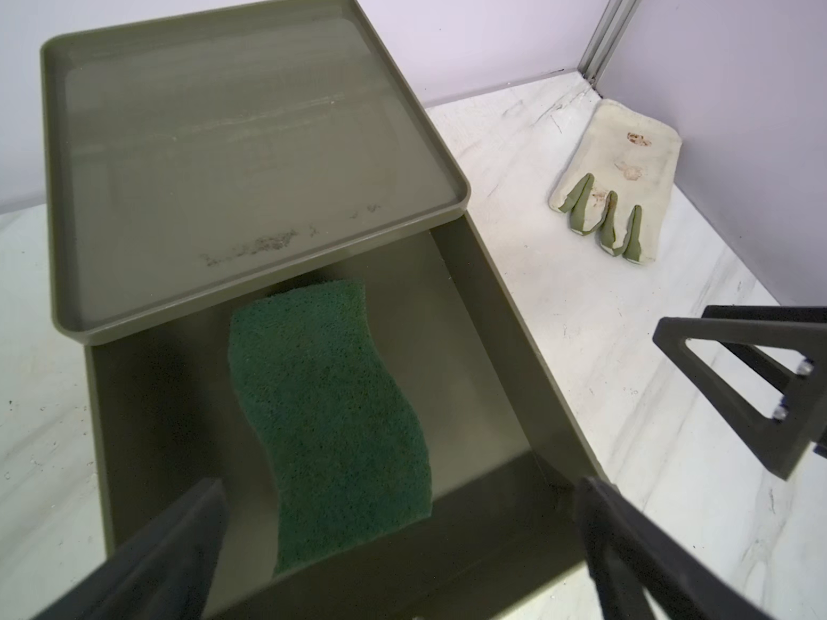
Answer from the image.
Going by the photo, to move the drawer near x=516, y=346 to where the green sponge is, would you go right or left? left
Based on the photo, is the green sponge narrow enough to grip with fingers that open to 4 cm? (Y/N) N
